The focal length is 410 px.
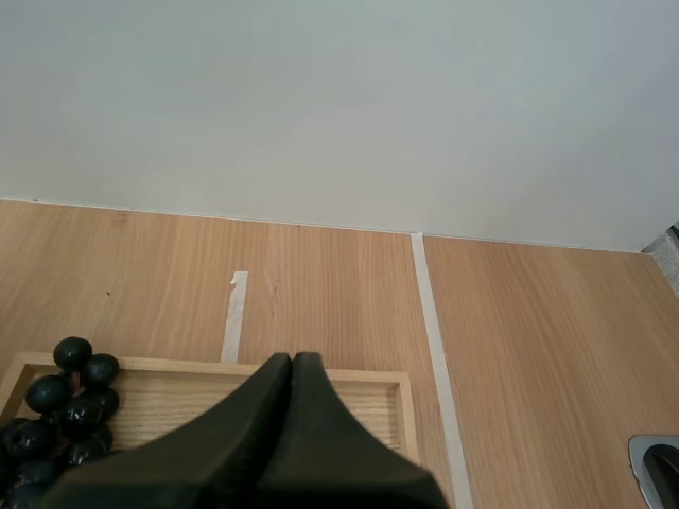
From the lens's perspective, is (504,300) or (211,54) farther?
(504,300)

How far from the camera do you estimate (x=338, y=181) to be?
13.95 inches

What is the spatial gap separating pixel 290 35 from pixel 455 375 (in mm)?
273

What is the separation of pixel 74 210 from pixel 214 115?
6.80 inches

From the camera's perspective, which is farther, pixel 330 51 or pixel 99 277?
pixel 99 277

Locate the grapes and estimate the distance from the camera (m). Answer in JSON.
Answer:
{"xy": [64, 407], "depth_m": 0.230}

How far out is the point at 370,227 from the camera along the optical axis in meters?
0.403

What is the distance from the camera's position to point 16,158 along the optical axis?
325 mm

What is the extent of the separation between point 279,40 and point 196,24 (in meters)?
0.050

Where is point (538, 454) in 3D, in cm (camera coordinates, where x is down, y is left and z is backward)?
(14.4, -14.4, -29.9)

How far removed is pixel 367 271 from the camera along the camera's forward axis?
375 millimetres

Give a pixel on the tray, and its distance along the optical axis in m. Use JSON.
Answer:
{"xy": [395, 396], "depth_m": 0.298}

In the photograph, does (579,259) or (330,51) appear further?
(579,259)

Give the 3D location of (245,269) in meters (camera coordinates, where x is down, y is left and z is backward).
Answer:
(0.010, 0.083, -0.355)

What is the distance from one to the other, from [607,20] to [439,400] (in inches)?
10.92

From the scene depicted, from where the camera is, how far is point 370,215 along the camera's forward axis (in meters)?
0.391

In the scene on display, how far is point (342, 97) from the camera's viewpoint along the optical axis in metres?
0.289

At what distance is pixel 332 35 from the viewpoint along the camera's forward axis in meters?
0.255

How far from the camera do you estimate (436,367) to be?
1.077ft
